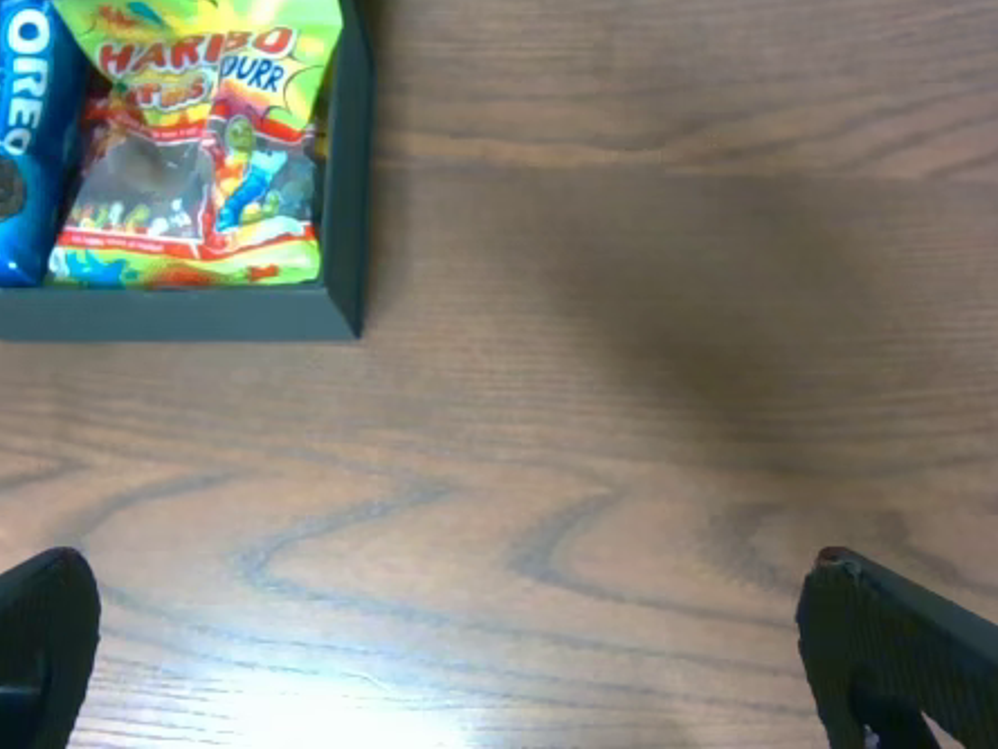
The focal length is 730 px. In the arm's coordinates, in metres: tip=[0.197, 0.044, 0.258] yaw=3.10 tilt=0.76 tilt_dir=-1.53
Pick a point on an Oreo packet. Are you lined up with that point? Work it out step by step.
Oreo packet: at (3, 223)
Going straight down, the gripper lands at: (485, 598)
Offset right in the image ≈ -0.219 m
Offset up in the image ≈ 0.160 m
Image right, in the arm's axes = (cos(yaw), sin(yaw)) = (cos(3.10), sin(3.10)) = (-0.999, 0.042)
Image up, in the arm's axes = (-sin(yaw), cos(yaw)) = (-0.042, -0.999)
Move = offset right · image right + offset up · image up = -0.219 · (-0.999, 0.042) + 0.160 · (-0.042, -0.999) = (0.212, -0.169) m
New position = tip + move = (0.197, 0.044) + (0.212, -0.169) = (0.409, -0.125) m
Length of the move = √(0.212² + (-0.169)²) = 0.271 m
Lined up (within 0.02 m)? 0.271 ≥ 0.02, so no
